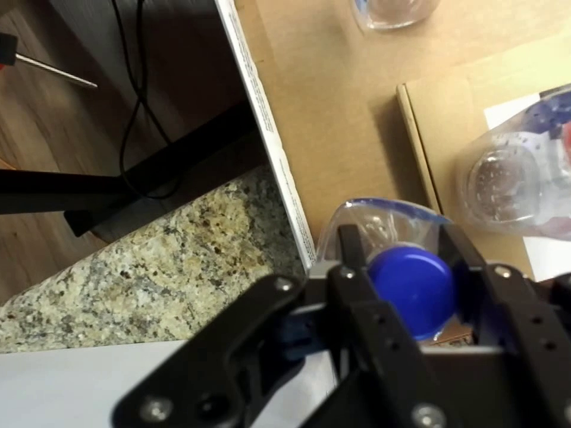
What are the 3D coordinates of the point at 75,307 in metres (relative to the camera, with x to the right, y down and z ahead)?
(-0.175, 0.078, 0.384)

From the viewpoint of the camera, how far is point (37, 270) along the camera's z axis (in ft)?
4.42

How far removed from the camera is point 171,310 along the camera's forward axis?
1.211ft

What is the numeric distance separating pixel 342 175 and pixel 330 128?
0.04 metres

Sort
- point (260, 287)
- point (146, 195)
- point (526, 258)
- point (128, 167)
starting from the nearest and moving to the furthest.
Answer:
point (260, 287) < point (526, 258) < point (146, 195) < point (128, 167)

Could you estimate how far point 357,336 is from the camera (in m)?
0.09

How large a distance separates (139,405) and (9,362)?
34.0 centimetres

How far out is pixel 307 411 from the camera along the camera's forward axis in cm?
20.6

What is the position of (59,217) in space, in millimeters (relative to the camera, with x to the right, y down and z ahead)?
(-651, 9, 1328)

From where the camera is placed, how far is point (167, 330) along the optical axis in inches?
14.57

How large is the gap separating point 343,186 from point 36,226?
4.146ft

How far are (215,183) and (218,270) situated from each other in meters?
0.90

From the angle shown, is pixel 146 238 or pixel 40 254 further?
pixel 40 254

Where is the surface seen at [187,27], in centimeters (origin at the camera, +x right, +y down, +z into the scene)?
(-27.0, -52.2, 124.6)

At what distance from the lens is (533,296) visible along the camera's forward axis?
110mm

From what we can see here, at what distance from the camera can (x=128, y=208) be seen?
1.29 meters

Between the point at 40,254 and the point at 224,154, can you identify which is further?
the point at 40,254

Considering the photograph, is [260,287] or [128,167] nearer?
[260,287]

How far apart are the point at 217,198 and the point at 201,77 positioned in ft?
3.19

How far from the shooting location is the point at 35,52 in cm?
131.8

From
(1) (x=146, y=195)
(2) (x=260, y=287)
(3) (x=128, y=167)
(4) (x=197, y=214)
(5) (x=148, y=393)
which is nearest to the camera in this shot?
(5) (x=148, y=393)

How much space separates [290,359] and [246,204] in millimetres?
242

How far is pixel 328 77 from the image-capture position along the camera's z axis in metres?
0.34
